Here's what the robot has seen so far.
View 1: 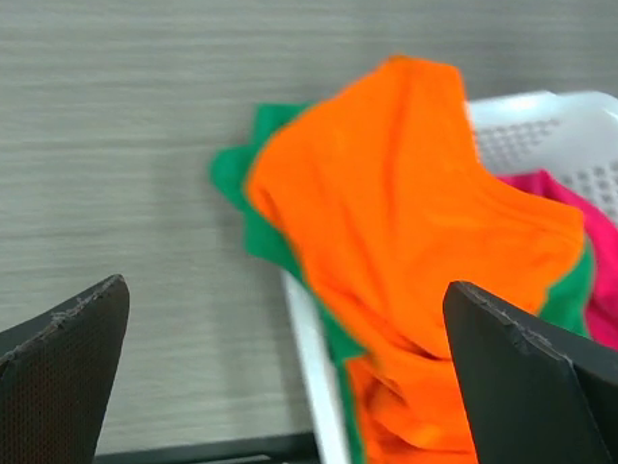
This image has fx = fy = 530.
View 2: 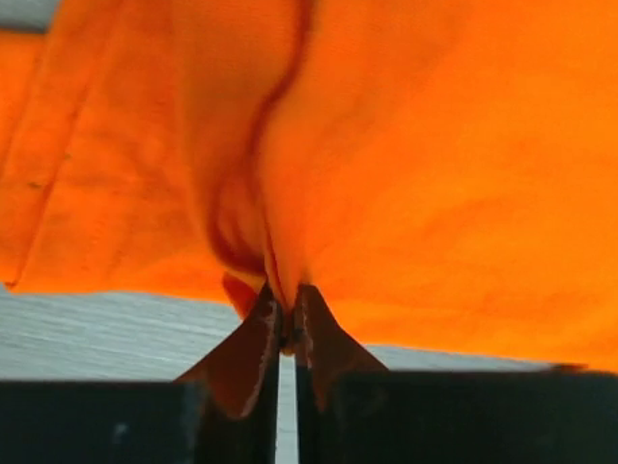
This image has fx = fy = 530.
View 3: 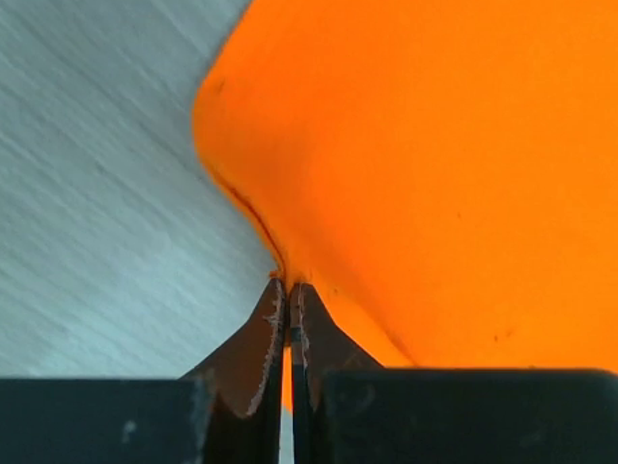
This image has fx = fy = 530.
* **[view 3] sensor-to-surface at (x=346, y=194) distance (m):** 0.267
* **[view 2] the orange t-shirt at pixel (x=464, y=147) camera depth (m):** 0.139
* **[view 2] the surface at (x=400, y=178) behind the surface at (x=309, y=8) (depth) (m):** 0.026
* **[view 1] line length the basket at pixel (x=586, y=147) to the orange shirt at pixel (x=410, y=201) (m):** 0.175
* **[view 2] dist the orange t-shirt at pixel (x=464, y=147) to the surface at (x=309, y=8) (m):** 0.054
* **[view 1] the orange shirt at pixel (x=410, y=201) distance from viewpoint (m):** 0.298
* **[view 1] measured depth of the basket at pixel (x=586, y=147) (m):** 0.386
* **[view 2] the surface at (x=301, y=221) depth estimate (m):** 0.142
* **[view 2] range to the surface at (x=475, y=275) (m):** 0.166
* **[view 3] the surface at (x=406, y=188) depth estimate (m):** 0.275
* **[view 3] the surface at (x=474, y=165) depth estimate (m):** 0.281
